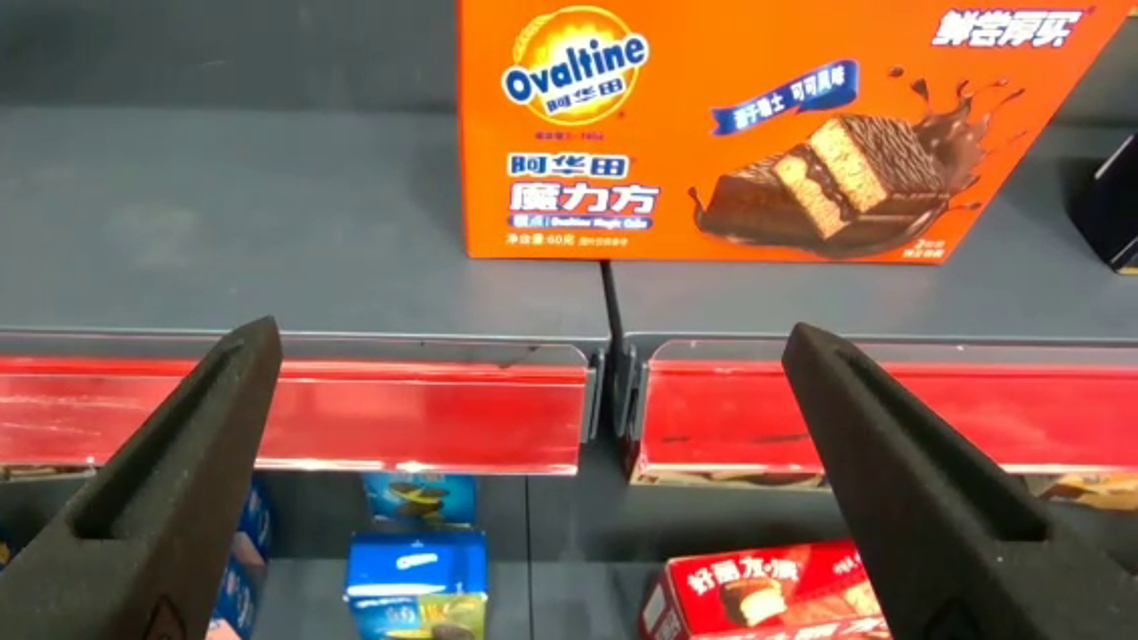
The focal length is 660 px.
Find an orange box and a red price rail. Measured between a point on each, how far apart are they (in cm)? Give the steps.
Orange box: at (756, 131), depth ≈ 19.9 cm
Red price rail: at (413, 403), depth ≈ 22.1 cm
Difference across the image ≈ 13.5 cm
Depth difference = 22.1 - 19.9 = 2.2 cm
Distance = √(difference across the image² + depth difference²) = √(13.5² + 2.2²) = 13.7 cm
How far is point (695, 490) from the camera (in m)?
0.634
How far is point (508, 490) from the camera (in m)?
0.638
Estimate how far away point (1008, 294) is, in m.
0.228
